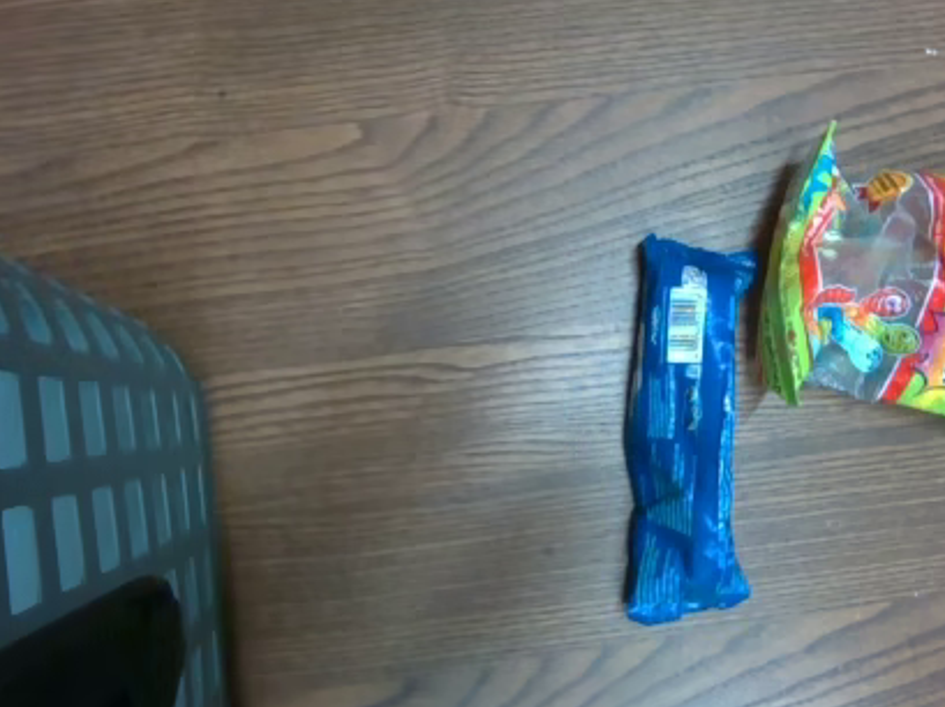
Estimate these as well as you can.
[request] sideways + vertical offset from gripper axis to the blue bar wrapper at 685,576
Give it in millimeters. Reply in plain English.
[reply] The alignment correction needed for the blue bar wrapper at 685,576 in the gripper's own frame is 56 millimeters to the right and 177 millimeters down.
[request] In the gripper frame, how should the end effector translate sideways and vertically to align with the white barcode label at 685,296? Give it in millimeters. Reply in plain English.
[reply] Aligning the claw with the white barcode label at 685,296 in the gripper's frame takes 57 millimeters to the right and 62 millimeters down.
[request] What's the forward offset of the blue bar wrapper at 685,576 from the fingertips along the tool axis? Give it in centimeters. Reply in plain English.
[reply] Along where the gripper points, the separation between its tips and the blue bar wrapper at 685,576 is 20.2 centimeters.
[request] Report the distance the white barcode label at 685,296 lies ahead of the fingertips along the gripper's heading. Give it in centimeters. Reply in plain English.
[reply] In the pointing direction, the distance still to close between the jaws and the white barcode label at 685,296 is 26.8 centimeters.
